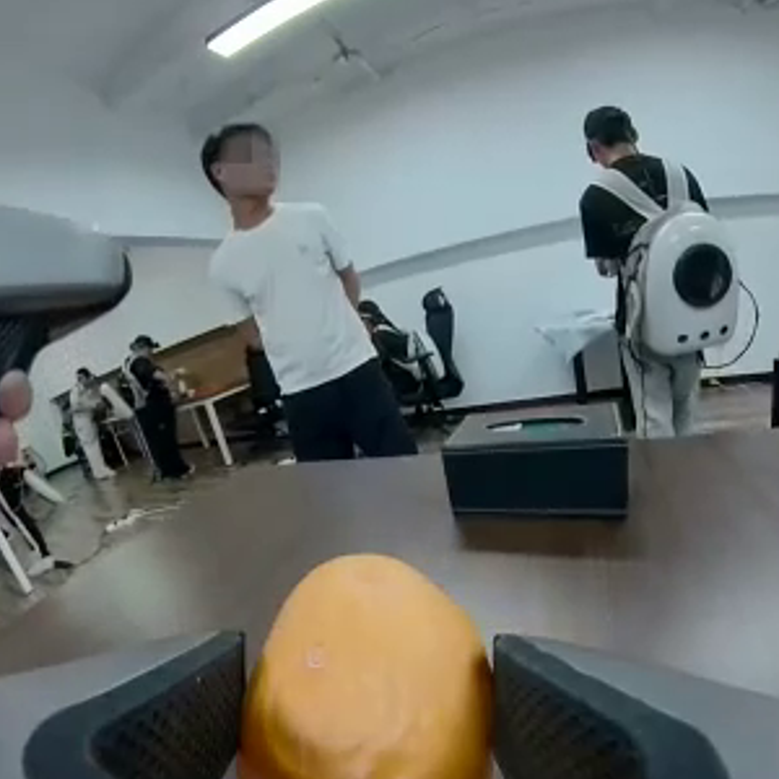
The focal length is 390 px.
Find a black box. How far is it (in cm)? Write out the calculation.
Position in the image: (533, 471)
Opposite edges: (442, 460), (627, 460)
Apparent size = 627 − 442 = 185 px
True size ≈ 21.0 cm
Depth = focal length × true size / apparent size = 390 × 21.0 / 185 = 44.3 cm
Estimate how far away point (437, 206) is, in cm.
322.6
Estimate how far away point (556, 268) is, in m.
3.07
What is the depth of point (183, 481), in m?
4.25
